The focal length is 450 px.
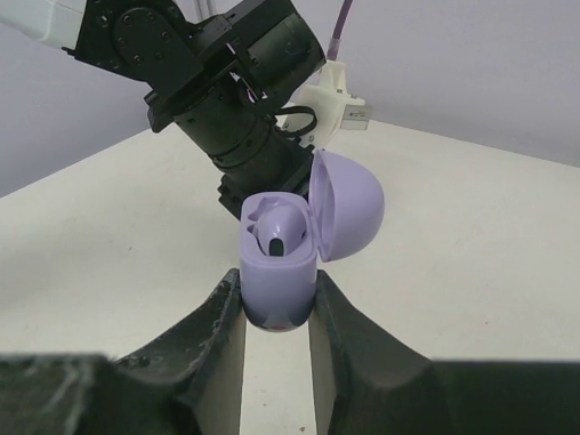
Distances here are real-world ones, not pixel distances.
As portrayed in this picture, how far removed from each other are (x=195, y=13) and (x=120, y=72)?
2.250 ft

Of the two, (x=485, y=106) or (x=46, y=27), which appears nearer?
(x=46, y=27)

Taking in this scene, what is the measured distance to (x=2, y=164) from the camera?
2.378ft

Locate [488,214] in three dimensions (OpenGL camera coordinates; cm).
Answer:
(21.9, 0.4, -49.3)

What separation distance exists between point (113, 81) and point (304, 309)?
2.704 ft

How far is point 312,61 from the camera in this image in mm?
324

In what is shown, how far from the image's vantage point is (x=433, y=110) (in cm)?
67.4

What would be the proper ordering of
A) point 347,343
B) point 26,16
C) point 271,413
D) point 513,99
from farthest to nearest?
point 513,99
point 271,413
point 26,16
point 347,343

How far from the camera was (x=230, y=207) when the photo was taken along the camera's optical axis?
0.410 m

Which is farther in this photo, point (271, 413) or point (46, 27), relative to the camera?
point (271, 413)

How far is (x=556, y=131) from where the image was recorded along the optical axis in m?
0.570

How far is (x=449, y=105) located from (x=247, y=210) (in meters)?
0.602

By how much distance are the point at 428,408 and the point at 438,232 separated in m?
0.461

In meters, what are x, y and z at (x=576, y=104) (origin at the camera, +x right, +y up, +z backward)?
(0.346, 0.137, -0.540)

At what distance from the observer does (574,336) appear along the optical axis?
1.159ft

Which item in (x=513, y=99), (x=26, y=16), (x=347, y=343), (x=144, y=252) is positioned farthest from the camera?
(x=513, y=99)

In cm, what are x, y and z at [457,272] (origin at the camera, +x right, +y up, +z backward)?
(16.0, -5.3, -42.6)

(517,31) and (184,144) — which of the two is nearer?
(517,31)

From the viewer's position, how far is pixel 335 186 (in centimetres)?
10.9

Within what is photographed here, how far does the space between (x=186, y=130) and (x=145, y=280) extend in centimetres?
19.9

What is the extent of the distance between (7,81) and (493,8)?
0.711m

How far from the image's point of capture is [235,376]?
106mm

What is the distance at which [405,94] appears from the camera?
69.2cm
